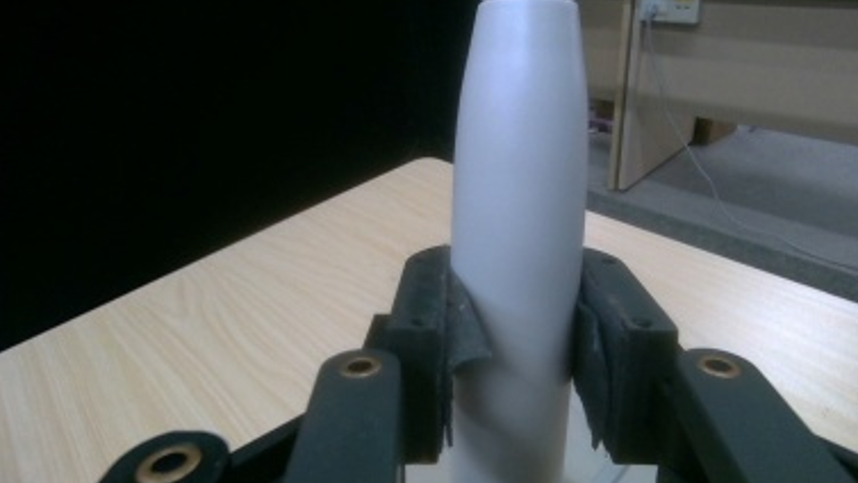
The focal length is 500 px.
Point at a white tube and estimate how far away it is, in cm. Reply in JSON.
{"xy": [522, 117], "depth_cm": 8.2}
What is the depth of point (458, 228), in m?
0.091
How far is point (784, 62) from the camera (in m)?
1.346
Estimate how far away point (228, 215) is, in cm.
76.4
